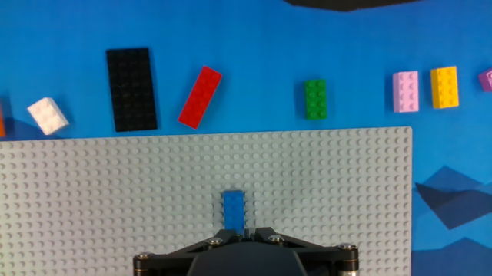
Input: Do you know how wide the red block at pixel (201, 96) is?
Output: 16mm.
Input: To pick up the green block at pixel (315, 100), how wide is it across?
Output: 17mm.
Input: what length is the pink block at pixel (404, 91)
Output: 32mm.
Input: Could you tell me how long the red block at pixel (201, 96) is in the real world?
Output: 47mm.
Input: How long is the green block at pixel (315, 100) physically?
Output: 31mm.
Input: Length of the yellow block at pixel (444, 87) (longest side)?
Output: 32mm.
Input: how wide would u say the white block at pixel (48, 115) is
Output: 19mm.
